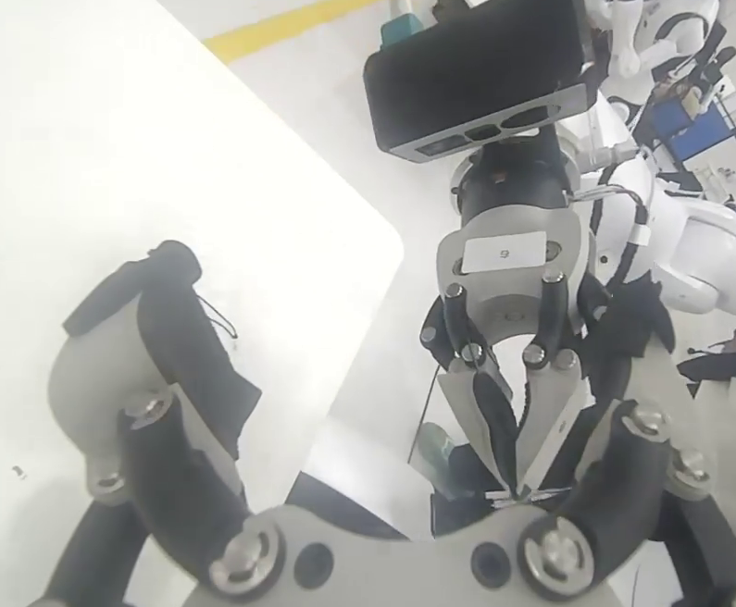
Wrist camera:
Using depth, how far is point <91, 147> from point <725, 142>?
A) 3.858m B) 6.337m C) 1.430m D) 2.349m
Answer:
B
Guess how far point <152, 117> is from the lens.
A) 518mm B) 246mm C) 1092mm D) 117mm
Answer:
A
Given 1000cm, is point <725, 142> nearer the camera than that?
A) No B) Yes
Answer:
B
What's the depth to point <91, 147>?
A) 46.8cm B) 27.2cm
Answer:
A
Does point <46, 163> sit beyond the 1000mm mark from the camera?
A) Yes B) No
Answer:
B
